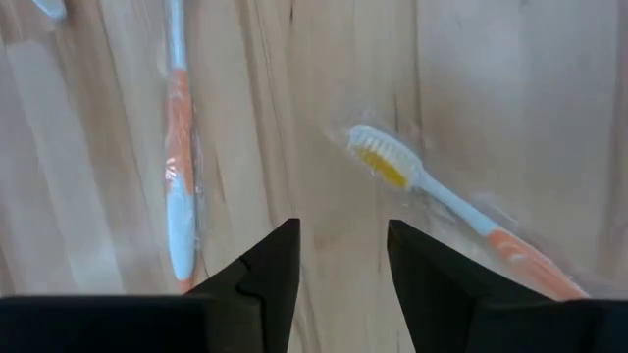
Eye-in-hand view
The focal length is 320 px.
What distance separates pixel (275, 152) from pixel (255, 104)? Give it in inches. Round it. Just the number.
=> 1
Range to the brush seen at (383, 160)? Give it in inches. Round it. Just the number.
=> 5
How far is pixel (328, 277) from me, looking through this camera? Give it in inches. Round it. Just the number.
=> 6
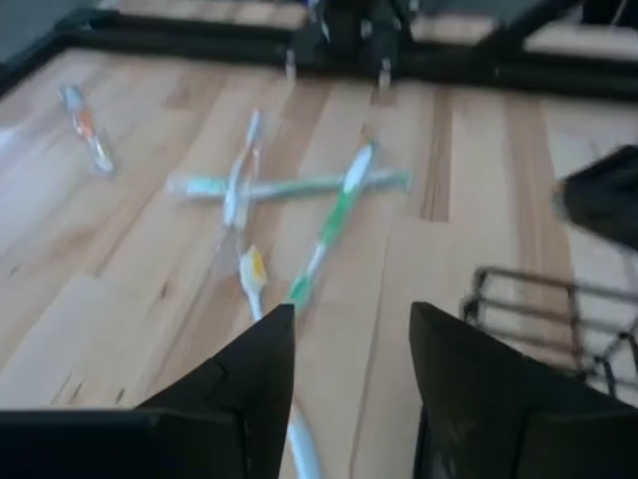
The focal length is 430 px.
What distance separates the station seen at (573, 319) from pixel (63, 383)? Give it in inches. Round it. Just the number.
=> 13
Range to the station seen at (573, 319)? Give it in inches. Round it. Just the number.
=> 11
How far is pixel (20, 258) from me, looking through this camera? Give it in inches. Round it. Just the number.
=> 13
